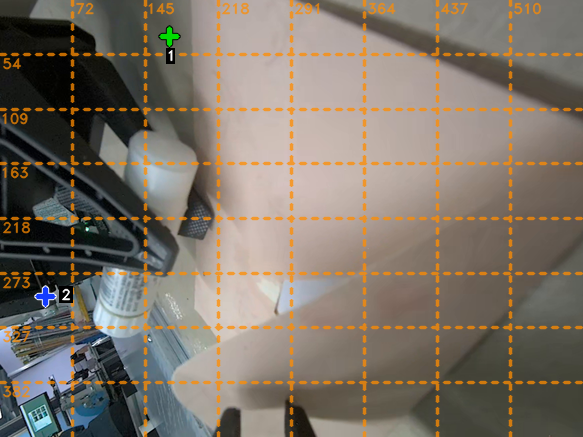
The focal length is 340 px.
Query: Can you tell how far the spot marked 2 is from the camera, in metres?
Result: 0.334 m
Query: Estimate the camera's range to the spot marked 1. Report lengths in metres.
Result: 0.123 m
